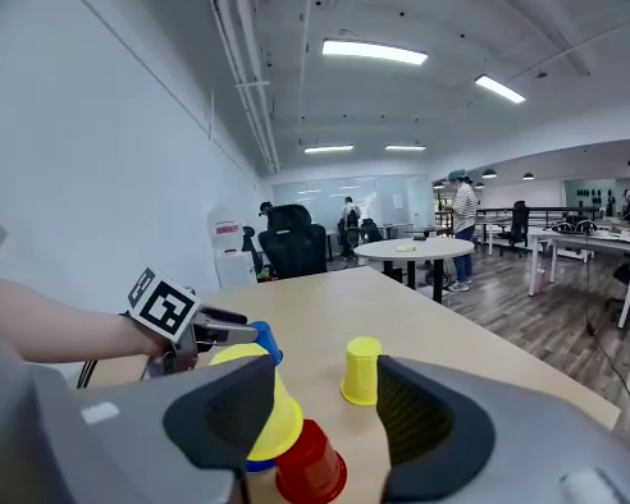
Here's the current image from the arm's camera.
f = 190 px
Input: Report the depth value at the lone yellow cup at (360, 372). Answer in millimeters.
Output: Close to 217 mm.
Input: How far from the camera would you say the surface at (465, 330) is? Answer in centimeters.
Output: The camera is 32.5 cm from the surface at (465, 330).
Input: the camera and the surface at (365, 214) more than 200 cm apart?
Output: Yes.
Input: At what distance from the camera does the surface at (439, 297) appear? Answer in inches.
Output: 52.9 in or so.
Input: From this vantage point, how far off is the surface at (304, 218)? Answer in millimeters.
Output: The surface at (304, 218) sits about 1245 mm away.
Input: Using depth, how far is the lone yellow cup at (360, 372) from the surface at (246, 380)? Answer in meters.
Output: Roughly 0.198 m in a straight line.
